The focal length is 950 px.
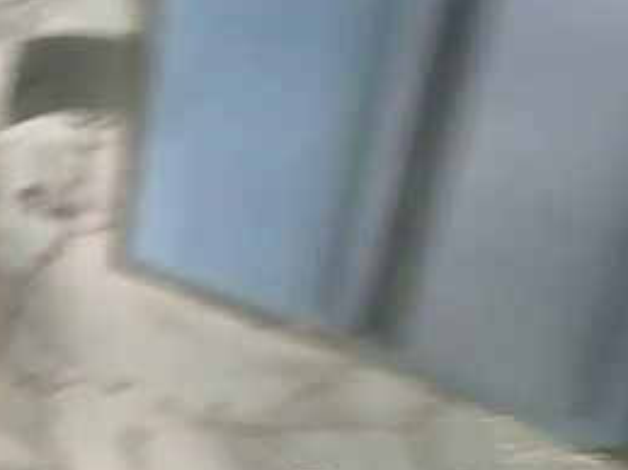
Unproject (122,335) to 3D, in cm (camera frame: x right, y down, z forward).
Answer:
(-5.7, 3.0, 28.0)

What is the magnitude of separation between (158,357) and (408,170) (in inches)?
3.76

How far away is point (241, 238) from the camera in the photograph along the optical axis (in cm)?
24.9

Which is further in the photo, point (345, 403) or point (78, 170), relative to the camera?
point (78, 170)

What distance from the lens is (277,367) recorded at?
0.251 m

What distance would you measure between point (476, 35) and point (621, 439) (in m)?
0.090

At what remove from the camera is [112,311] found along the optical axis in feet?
0.925

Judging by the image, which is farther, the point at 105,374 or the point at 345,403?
the point at 105,374

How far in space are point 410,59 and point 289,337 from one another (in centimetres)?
7.5

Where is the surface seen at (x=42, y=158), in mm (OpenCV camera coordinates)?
(-84, -24, 290)

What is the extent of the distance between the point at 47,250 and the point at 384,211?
12.0cm

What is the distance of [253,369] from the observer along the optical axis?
0.255 metres

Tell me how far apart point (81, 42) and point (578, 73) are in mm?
134

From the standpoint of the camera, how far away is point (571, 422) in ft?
0.691

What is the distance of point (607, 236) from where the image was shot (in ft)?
0.668

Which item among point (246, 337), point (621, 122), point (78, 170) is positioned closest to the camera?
point (621, 122)

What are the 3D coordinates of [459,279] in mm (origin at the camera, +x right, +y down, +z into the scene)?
(32, 11, 221)

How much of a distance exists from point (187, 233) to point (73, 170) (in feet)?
0.157

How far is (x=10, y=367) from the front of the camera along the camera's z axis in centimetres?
31.0

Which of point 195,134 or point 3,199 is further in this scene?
point 3,199

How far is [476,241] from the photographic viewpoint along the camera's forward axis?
0.717ft

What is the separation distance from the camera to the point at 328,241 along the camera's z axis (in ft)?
0.776

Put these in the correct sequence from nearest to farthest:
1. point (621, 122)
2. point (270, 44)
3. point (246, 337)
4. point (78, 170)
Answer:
1. point (621, 122)
2. point (270, 44)
3. point (246, 337)
4. point (78, 170)
